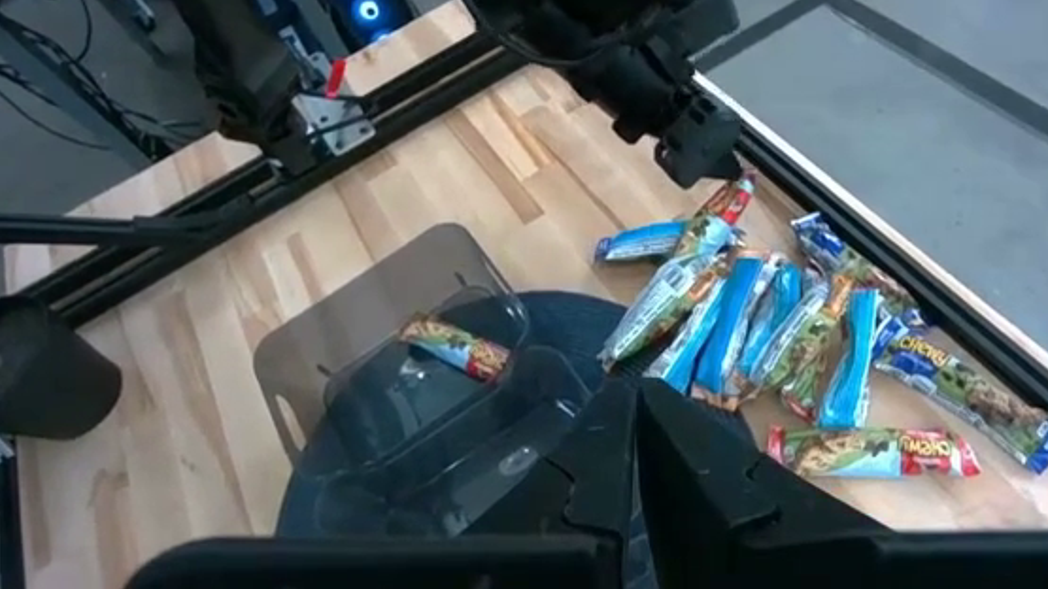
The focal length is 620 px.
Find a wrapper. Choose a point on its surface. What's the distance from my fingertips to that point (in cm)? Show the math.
Where the fingertips would meet: pixel (645, 411), depth ≈ 10.9 cm
Wrapper: pixel (873, 452), depth ≈ 41.7 cm
Forward = object depth − fingertip depth = 41.7 − 10.9 = 30.8 cm
Right of the fingertips ≈ 18.5 cm
Down from the fingertips ≈ 8.1 cm
Straight-line distance = √(forward² + right² + down²) = √(30.8² + 18.5² + 8.1²) = 36.8 cm
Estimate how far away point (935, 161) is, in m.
1.535
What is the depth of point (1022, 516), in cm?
39.7
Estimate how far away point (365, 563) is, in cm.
3.4
